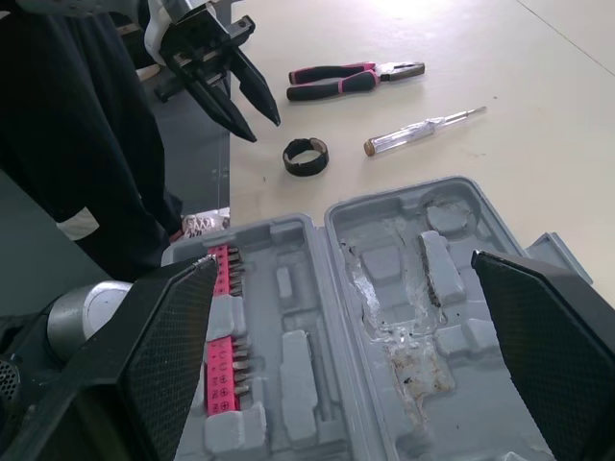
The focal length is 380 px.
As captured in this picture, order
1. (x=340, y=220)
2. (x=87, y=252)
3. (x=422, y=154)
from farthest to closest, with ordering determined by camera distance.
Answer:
(x=87, y=252) → (x=422, y=154) → (x=340, y=220)

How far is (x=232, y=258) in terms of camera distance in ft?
0.917

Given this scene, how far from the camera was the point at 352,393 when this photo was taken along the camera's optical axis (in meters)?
0.208

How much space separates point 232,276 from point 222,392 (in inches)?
3.21

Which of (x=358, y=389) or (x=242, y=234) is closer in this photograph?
(x=358, y=389)

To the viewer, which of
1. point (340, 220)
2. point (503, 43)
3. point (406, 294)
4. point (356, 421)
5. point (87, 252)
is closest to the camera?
point (356, 421)

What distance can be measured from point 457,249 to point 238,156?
0.742 ft

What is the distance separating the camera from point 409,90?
405 millimetres

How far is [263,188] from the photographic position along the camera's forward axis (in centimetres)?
34.3

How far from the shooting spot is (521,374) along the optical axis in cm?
8.0

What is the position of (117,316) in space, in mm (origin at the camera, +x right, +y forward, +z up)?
(-34, 66, -15)

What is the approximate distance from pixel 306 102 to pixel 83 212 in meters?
0.583

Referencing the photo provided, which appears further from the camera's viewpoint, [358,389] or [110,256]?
[110,256]

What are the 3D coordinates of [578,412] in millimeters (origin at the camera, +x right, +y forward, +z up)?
(45, 63, -31)

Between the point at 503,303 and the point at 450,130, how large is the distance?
30.3 cm

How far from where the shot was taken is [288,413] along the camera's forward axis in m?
0.207

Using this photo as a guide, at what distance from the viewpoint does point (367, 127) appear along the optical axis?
1.237 ft

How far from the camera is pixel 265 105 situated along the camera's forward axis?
0.348 meters

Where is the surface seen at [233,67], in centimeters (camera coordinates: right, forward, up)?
(-7.1, 34.4, 14.9)

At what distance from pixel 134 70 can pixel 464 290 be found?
88.5 centimetres

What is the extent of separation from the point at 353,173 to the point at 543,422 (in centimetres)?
28.0

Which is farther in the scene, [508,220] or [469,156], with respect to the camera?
[469,156]

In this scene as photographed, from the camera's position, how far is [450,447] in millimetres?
188
